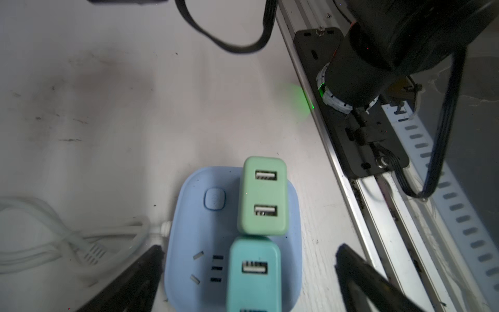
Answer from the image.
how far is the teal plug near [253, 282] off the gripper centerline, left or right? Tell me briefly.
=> Estimate: 0.3 centimetres to the right.
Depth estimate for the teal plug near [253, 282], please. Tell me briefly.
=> Maybe 8.3 centimetres.
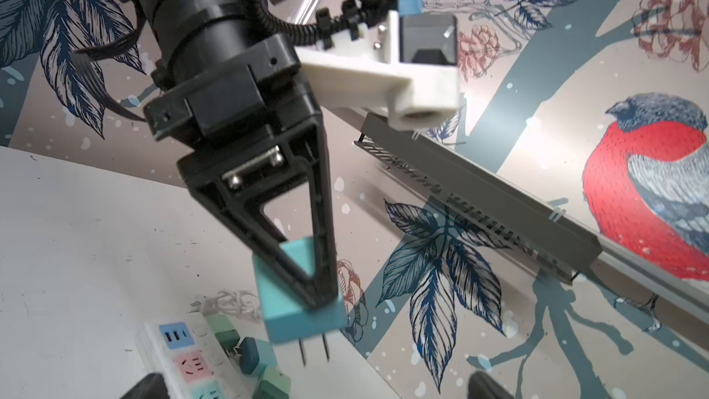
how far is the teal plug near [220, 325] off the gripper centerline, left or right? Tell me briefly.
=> Estimate: 12.9 centimetres to the left.
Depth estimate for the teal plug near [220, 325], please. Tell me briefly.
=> Maybe 41.8 centimetres.
